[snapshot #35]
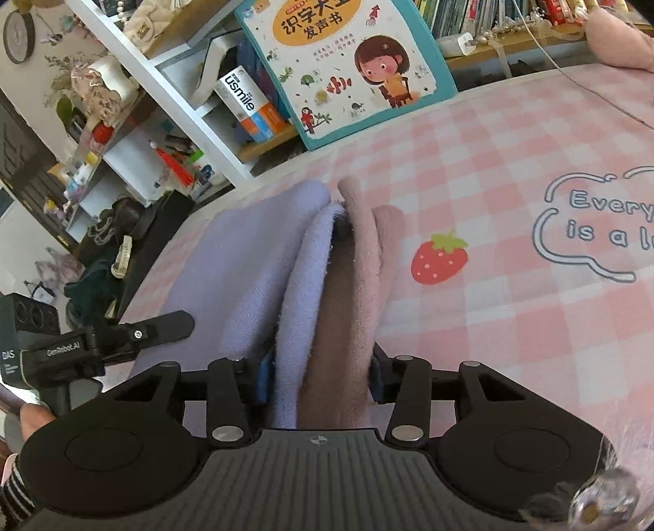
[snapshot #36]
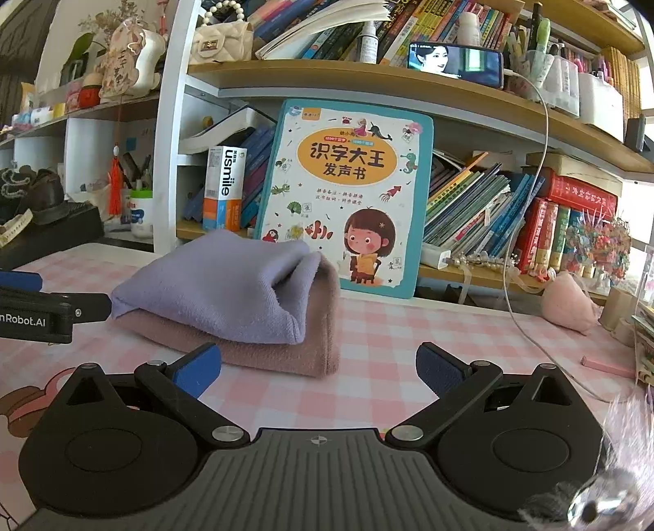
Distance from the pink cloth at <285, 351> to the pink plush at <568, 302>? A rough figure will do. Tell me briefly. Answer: Looks like 416 mm.
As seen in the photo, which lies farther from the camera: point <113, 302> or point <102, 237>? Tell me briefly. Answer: The more distant is point <102, 237>.
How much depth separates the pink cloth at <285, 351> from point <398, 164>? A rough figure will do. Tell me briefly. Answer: About 196 mm further away.
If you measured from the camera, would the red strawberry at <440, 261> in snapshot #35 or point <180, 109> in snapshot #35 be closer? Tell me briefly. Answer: Pretty sure it's the red strawberry at <440, 261> in snapshot #35.
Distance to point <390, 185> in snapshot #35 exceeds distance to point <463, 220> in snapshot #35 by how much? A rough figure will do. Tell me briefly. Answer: By about 77 mm.
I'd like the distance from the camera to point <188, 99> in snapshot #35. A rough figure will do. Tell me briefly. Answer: Maybe 492 mm.
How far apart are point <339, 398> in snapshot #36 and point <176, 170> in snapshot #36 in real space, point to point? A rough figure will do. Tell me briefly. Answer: Roughly 440 mm in a straight line.
